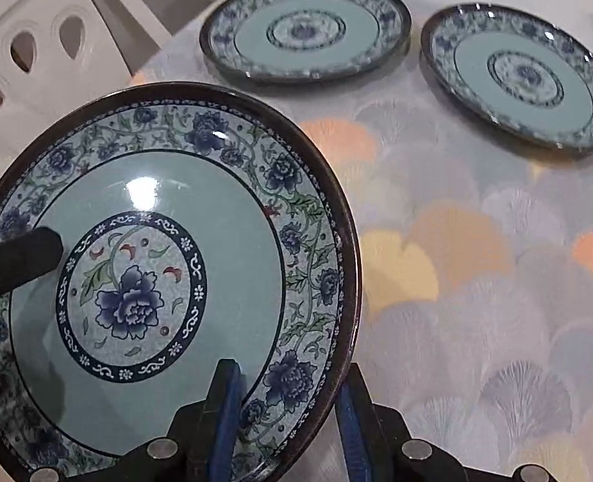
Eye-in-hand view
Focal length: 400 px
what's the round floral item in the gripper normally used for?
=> It's a plate, normally used for serving or eating food.
Tell me how far into the scene the point at (549, 262) sits, measured from the camera.
=> 19.0 centimeters
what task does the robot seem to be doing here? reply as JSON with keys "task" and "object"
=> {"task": "picking up or placing tableware on a table", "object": "plate"}
Between the fan-patterned cloth at (502, 300) and the point at (108, 402), which is nearer the lens?
=> the point at (108, 402)
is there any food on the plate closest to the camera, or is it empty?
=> The closest plate is empty.
